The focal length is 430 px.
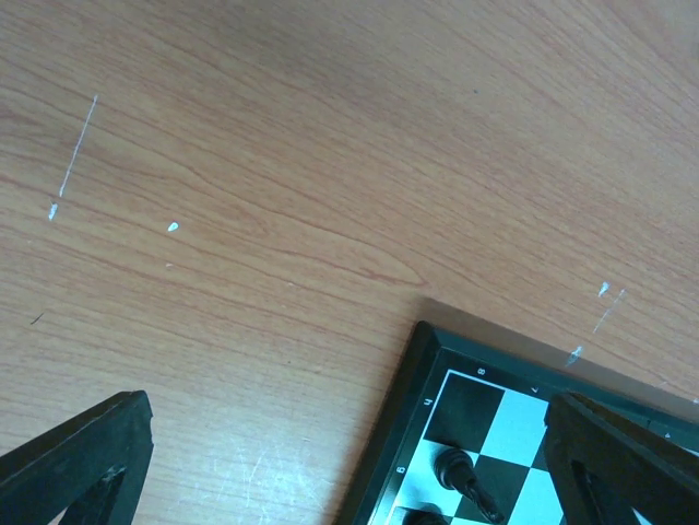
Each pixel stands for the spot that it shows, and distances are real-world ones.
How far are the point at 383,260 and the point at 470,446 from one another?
0.305ft

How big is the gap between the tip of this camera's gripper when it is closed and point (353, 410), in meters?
0.102

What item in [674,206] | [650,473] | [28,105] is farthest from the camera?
[674,206]

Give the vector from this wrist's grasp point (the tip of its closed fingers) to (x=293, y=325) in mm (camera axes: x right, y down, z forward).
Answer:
(-23, -9, 85)

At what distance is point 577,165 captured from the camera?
0.686ft

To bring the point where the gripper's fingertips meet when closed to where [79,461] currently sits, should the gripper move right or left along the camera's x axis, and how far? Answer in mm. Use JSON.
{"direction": "left", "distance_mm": 45}

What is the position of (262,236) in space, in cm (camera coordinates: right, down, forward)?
(-3.3, -1.1, 17.2)

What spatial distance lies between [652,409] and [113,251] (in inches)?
10.69

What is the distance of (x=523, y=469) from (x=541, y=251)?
0.106m

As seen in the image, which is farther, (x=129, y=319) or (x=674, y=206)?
(x=674, y=206)

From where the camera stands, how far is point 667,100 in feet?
0.720

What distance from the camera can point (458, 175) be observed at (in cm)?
19.2

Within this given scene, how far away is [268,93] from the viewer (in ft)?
0.541

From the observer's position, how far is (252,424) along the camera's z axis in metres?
0.180

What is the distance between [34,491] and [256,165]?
128mm

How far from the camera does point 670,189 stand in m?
0.228

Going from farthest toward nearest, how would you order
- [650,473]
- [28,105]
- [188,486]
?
[188,486] > [28,105] > [650,473]

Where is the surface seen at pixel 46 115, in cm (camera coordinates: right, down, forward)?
(-10.3, -5.1, 14.6)

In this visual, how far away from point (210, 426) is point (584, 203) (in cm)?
20.5

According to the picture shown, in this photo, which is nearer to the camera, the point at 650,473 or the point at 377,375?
the point at 650,473

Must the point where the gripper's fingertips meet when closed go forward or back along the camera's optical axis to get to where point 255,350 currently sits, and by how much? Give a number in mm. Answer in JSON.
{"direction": "forward", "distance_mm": 81}

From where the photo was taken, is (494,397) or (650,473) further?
(494,397)

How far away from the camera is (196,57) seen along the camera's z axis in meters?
0.156

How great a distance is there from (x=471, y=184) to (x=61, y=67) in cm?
16.5

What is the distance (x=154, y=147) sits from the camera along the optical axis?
0.513 ft

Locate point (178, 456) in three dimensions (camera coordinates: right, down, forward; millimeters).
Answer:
(-68, 78, 173)

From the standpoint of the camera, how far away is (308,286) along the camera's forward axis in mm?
179
